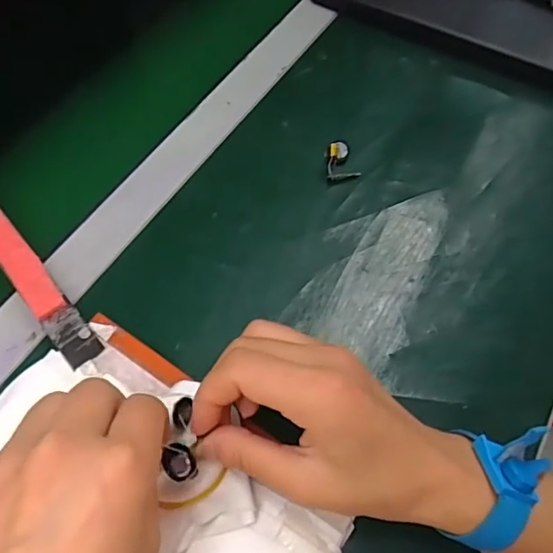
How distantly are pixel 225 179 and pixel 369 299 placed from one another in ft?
0.485

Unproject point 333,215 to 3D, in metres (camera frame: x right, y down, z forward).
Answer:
(0.042, -0.046, 0.405)

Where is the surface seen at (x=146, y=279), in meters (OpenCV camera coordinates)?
(-0.091, 0.002, 0.380)

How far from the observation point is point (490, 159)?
43.0 centimetres

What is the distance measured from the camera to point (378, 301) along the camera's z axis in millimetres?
371

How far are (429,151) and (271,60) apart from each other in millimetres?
166

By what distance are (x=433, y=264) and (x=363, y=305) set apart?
59 millimetres

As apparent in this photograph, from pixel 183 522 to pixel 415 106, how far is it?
36.6cm

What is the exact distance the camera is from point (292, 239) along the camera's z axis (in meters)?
0.397

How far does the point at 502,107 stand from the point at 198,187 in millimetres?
273

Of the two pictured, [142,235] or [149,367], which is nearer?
[149,367]

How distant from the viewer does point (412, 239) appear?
389 mm

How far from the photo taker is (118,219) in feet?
1.330

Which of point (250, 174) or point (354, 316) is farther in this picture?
point (250, 174)

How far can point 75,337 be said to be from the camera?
0.347m

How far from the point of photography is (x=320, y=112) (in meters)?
0.461

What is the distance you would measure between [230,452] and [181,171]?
23.9cm

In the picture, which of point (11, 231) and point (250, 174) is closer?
point (11, 231)

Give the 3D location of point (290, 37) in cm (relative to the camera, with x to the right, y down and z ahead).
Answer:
(1.3, -22.4, 50.5)

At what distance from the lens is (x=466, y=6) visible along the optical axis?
0.506m

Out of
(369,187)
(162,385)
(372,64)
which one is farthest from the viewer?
(372,64)

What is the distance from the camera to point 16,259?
0.364 metres

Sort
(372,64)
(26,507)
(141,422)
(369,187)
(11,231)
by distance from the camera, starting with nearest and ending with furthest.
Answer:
(26,507) < (141,422) < (11,231) < (369,187) < (372,64)
